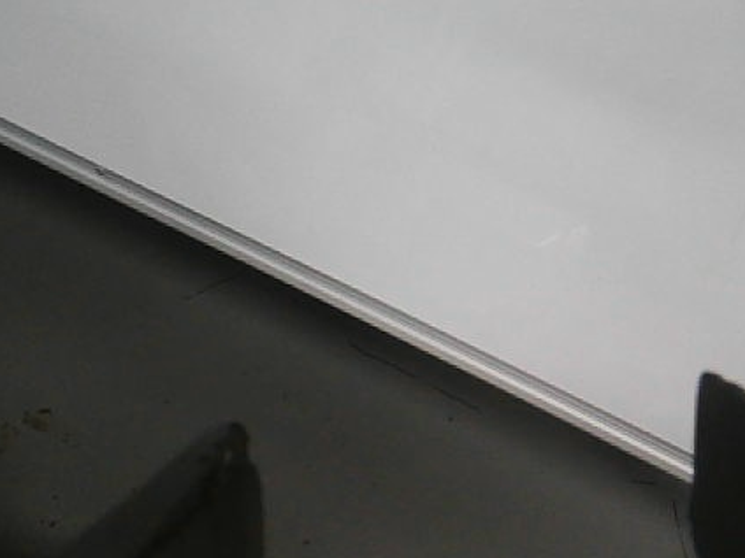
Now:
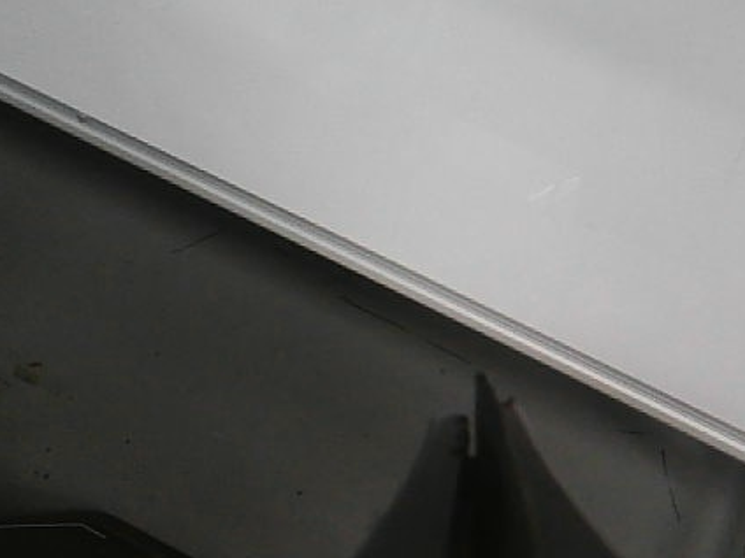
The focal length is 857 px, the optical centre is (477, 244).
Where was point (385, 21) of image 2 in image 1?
[396, 77]
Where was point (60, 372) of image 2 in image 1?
[68, 420]
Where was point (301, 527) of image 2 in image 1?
out of view
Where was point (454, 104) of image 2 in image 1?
[463, 157]
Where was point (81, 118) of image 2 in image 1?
[98, 170]
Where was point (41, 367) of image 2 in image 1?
[49, 414]
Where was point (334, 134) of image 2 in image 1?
[345, 186]
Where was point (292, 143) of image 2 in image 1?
[304, 194]
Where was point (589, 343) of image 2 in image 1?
[598, 393]
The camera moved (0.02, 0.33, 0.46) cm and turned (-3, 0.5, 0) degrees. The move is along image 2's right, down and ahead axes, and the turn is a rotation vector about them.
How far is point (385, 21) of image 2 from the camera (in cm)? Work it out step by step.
Same point in image 1: (396, 77)
Lens distortion: small
With the camera's turn undone = (396, 77) rotated by (3, -0.5, 0) degrees = (387, 30)
Parallax in y = 30 − 21 = 9 px, too small to triangulate
Estimated depth ≈ 42.5 cm
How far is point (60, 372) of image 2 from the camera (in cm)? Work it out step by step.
Same point in image 1: (68, 420)
Lens distortion: small
With the camera's turn undone = (68, 420) rotated by (3, -0.5, 0) degrees = (63, 374)
Parallax in x = 63 − 60 = 3 px, too small to triangulate
Estimated depth ≈ 107.5 cm
